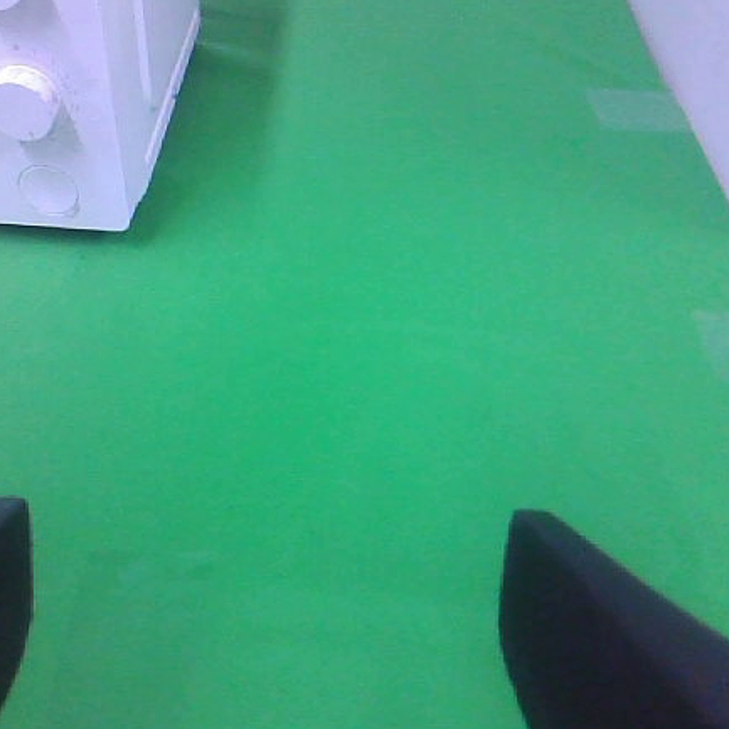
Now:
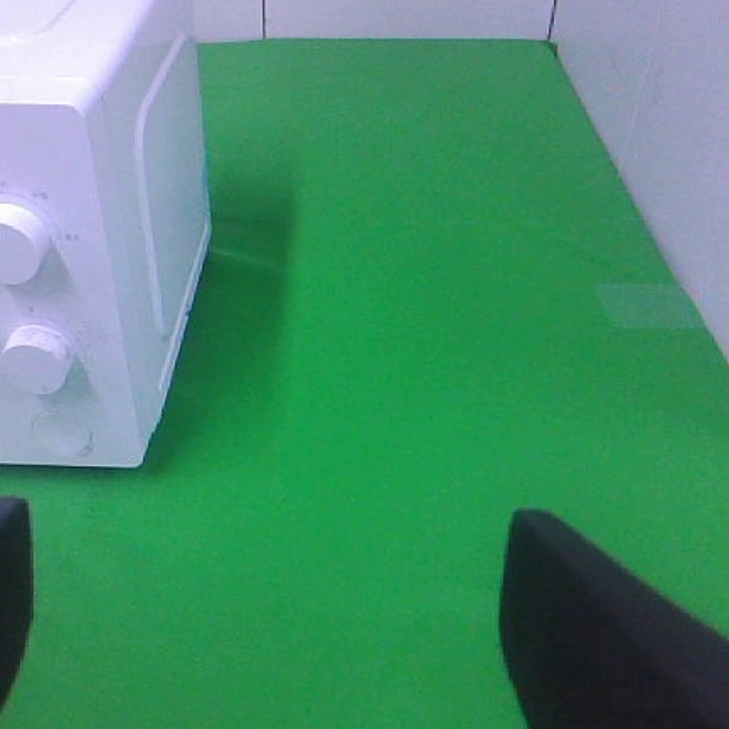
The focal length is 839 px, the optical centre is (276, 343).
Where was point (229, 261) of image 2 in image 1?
[218, 53]
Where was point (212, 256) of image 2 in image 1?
[201, 48]
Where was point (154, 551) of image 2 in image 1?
[140, 309]
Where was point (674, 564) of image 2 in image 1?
[637, 334]
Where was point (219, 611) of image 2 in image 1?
[203, 361]
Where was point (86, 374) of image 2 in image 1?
[73, 124]
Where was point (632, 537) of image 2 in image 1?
[599, 311]
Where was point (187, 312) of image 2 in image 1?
[175, 95]
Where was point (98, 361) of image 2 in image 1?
[85, 110]
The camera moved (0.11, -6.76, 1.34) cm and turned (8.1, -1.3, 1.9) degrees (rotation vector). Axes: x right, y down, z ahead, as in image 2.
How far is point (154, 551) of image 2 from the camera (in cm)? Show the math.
Match in image 1: (140, 309)
Lens distortion: small
With the camera's turn undone = (140, 309) rotated by (-8.1, 1.3, -1.9) degrees = (160, 432)
Disparity in y = 432 - 551 = -119 px
Pixels from centre = 432 - 343 = 89 px
Depth = (focal length · move down - pixels from centre · move ahead) / disparity = (839 · (-6.76) - 89 · 1.34) / (-119) = (-5671.64 - 119.26) / (-119) = -5790.9 / (-119) = 48.7 cm
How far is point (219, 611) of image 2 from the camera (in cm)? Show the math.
Match in image 1: (203, 361)
Lens distortion: small
With the camera's turn undone = (203, 361) rotated by (-8.1, 1.3, -1.9) degrees = (224, 483)
Disparity in y = 483 - 611 = -128 px
Pixels from centre = 483 - 343 = 140 px
Depth = (focal length · move down - pixels from centre · move ahead) / disparity = (839 · (-6.76) - 140 · 1.34) / (-128) = (-5671.64 - 187.6) / (-128) = -5859.24 / (-128) = 45.8 cm
